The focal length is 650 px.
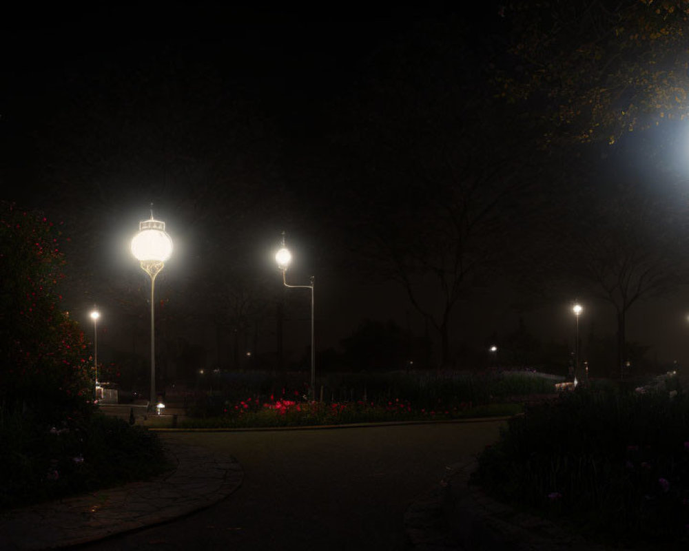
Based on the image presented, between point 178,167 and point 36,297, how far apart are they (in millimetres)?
14637

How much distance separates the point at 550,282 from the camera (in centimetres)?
3819

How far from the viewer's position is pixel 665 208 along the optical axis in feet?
109

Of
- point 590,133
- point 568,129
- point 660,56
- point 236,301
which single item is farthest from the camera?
point 236,301

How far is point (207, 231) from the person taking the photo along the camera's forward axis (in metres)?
27.3

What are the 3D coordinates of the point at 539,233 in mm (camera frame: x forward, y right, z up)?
(28875, 8710, 1859)

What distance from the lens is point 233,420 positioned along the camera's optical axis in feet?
52.6

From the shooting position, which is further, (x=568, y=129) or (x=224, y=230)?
(x=224, y=230)

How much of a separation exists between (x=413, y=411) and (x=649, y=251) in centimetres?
2503

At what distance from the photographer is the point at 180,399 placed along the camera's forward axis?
2398 cm

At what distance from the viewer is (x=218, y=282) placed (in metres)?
30.0

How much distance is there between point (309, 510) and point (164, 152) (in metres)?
20.6

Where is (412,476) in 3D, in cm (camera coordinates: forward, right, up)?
(948, 99, -295)

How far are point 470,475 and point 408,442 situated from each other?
5648 millimetres

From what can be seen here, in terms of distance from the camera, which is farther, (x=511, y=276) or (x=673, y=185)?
(x=511, y=276)

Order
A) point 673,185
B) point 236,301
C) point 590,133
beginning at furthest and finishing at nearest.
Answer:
point 236,301 → point 673,185 → point 590,133

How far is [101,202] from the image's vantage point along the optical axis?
83.7ft

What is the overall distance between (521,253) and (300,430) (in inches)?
665

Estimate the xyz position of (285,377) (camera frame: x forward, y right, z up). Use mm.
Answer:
(24172, -2199, -3793)

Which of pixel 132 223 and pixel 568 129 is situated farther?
pixel 132 223

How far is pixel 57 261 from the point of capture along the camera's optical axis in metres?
12.8

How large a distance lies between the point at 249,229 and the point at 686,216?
63.8ft

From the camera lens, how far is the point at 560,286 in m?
40.1
